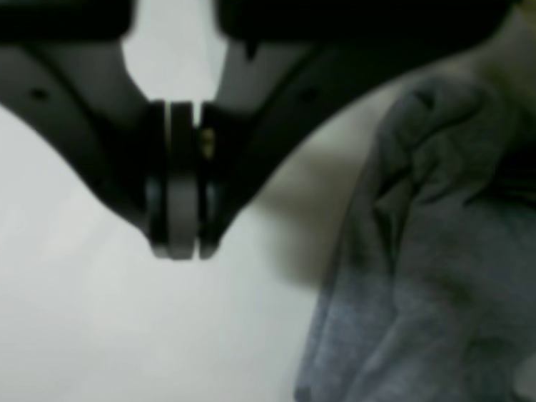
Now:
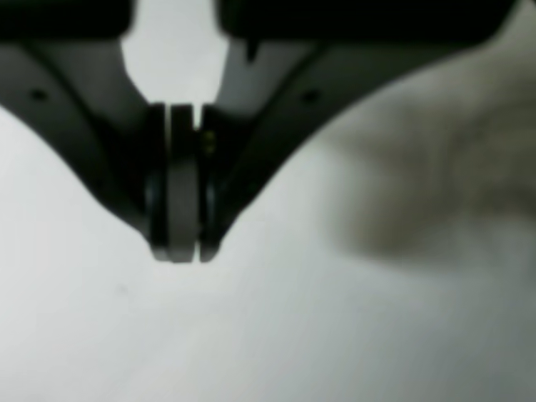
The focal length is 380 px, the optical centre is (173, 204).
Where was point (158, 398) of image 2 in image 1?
[90, 269]
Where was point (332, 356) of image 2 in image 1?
[269, 229]
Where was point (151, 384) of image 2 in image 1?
[84, 253]
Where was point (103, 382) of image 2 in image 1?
[26, 248]
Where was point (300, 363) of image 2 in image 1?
[240, 235]
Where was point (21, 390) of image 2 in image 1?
out of view
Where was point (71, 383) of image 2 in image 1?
out of view
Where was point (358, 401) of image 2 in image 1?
[291, 275]
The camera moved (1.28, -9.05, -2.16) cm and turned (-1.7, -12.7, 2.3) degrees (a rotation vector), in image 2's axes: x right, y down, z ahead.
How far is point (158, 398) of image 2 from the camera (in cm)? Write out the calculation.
In image 1: (90, 269)
Lens distortion: small
Corrected for the turn = (90, 269) rotated by (1.7, 12.7, -2.3) degrees = (178, 258)
Parallax in y = 258 − 398 = -140 px
Pixels from centre = 258 − 204 = 54 px
Depth = (focal length × move down − pixels from centre × move ahead) ÷ parallax = (380 × (-9.05) − 54 × (-2.16)) ÷ (-140) = (-3439 − (-116.64)) ÷ (-140) = -3322.36 ÷ (-140) = 23.7 cm
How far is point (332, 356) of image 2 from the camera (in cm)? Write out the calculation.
In image 1: (269, 229)
Lens distortion: small
Corrected for the turn = (269, 229) rotated by (1.7, 12.7, -2.3) degrees = (366, 213)
Parallax in y = 213 − 356 = -143 px
Pixels from centre = 213 − 204 = 9 px
Depth = (focal length × move down − pixels from centre × move ahead) ÷ parallax = (380 × (-9.05) − 9 × (-2.16)) ÷ (-143) = (-3439 − (-19.44)) ÷ (-143) = -3419.56 ÷ (-143) = 23.9 cm
